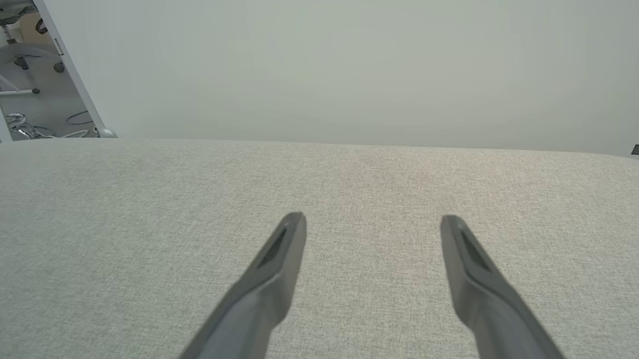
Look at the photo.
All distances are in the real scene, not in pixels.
the spot at (327,285) / the spot at (550,101) distance - 51.7 centimetres
nearer to lens (the spot at (37,357) / the spot at (578,73)) - The spot at (37,357)
the spot at (550,101)/the spot at (439,344) closer to camera - The spot at (439,344)
Distance (the spot at (382,107), the spot at (439,344)) - 48.9 centimetres
the spot at (327,285) depth from viewpoint - 25.5 centimetres
excess range of the spot at (382,107) relative to the spot at (347,328) - 40.6 centimetres
